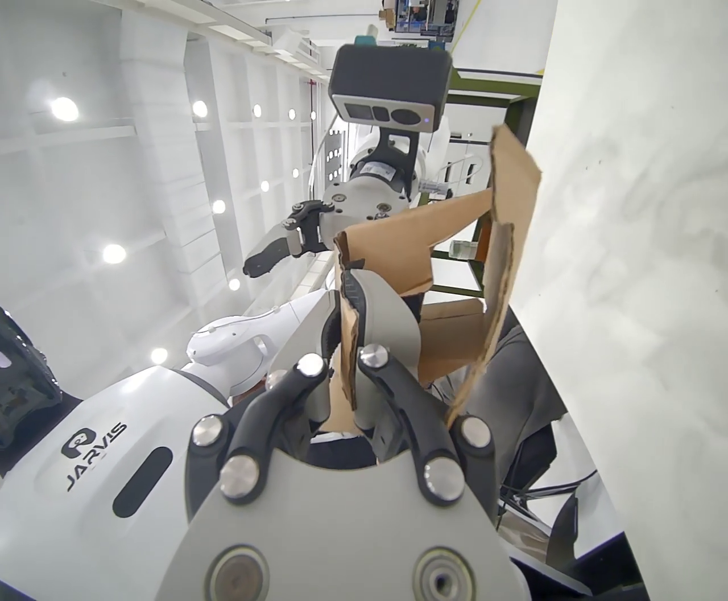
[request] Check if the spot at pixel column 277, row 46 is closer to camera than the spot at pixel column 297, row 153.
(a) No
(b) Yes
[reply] b
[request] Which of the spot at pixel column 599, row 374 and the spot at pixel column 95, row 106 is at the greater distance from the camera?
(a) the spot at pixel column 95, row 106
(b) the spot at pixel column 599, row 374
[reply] a
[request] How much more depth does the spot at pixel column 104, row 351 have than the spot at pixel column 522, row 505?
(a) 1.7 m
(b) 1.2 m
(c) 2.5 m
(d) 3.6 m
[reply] c
